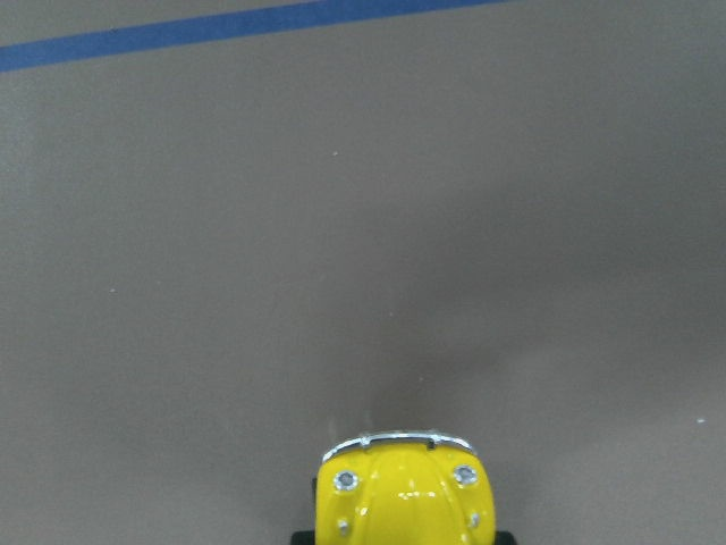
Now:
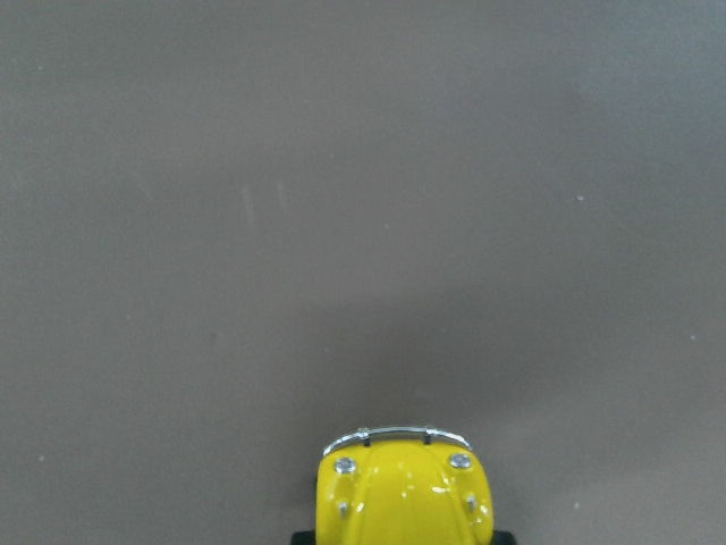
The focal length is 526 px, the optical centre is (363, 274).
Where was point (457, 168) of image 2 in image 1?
[554, 382]
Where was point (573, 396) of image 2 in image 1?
out of view
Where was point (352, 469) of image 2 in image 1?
moved
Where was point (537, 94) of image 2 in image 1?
[645, 286]
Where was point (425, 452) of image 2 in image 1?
moved
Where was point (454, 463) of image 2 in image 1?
moved
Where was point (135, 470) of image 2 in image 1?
out of view
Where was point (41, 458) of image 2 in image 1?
out of view
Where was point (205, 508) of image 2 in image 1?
out of view
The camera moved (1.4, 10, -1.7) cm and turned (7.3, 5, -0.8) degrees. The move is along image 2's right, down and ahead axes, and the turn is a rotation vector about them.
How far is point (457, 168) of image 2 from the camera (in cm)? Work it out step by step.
In image 1: (554, 382)
Lens distortion: small
With the camera's turn undone = (554, 382) rotated by (-7.3, -5, 0.8) degrees = (507, 452)
Parallax in y = 452 - 168 = 284 px
Pixels from centre = 452 - 274 = 178 px
Depth = (focal length * move down - pixels from centre * move ahead) / parallax = (526 * 10 - 178 * (-1.7)) / 284 = (5260 - (-302.6)) / 284 = 5562.6 / 284 = 19.6 cm
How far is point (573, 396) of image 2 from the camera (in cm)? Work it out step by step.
In image 1: out of view, so can't triangulate
Depth ≈ 17.9 cm
